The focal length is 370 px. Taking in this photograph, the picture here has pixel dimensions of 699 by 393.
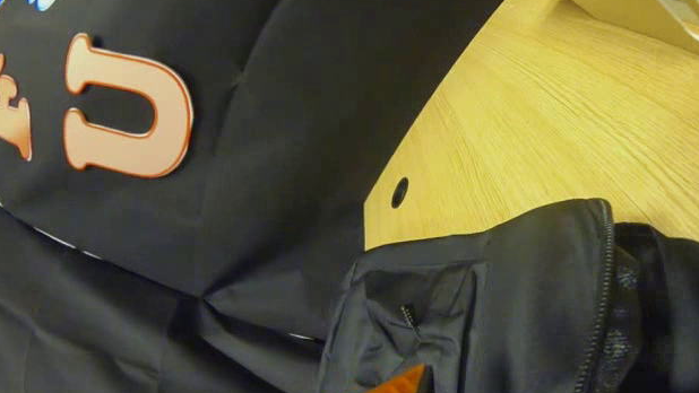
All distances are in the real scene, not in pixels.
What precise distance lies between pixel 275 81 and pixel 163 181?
357mm

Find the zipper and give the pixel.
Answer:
[597,345]

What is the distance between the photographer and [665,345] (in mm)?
94

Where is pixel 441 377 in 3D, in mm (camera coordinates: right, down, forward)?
(61, 156, 236)

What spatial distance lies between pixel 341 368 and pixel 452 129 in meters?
0.381

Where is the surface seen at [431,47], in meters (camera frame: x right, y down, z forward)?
(0.120, -0.288, 0.557)

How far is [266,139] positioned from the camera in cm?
66.7

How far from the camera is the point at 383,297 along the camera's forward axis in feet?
1.153

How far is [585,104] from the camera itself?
0.250 m

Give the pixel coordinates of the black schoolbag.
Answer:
(534, 352)

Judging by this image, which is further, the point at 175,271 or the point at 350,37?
the point at 175,271

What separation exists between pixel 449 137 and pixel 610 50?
0.274 metres

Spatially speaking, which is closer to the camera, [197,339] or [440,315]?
[440,315]

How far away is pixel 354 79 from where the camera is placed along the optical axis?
1.945 ft

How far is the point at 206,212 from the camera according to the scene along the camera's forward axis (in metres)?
0.786

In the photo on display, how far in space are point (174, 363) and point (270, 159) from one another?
586mm

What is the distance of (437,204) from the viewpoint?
17.78 inches

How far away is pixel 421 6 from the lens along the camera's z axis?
502 mm
